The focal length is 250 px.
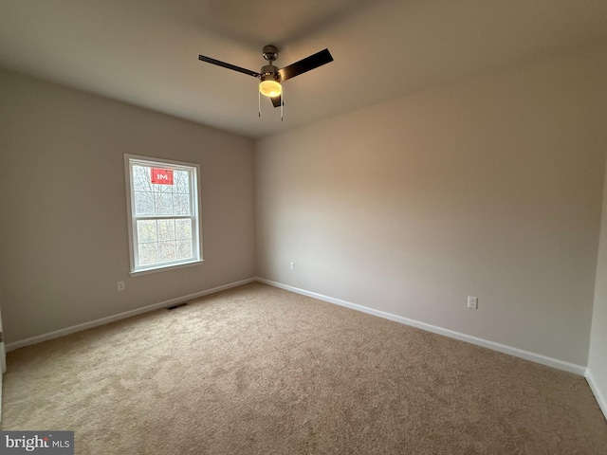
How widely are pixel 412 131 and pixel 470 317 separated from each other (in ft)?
6.89

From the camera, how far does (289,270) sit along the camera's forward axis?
4262mm

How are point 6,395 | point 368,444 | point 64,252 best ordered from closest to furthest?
point 368,444 → point 6,395 → point 64,252

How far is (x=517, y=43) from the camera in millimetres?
1917

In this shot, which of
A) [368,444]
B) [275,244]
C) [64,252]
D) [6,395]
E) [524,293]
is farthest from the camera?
[275,244]

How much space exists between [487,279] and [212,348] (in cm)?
282

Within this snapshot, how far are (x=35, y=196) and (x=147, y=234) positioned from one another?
1.14m

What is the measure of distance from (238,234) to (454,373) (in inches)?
141

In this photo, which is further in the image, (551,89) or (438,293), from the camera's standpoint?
(438,293)

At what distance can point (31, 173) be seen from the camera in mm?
2480

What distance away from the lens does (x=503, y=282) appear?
237cm

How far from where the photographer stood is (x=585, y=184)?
1998mm

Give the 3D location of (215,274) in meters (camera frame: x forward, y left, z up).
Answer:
(4.14, 1.47, -0.79)

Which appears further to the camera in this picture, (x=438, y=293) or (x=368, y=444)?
(x=438, y=293)

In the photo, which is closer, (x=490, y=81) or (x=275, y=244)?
(x=490, y=81)

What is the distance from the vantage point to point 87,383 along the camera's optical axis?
6.45 ft

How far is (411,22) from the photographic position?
1.72m

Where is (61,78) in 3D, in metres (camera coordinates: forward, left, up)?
(2.45, 2.40, 1.48)

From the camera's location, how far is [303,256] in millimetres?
4031

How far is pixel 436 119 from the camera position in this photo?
2646 millimetres

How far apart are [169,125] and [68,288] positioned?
234 centimetres

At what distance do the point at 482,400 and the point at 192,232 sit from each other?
152 inches

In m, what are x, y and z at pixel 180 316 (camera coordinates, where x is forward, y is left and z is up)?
(3.22, 1.60, -1.15)
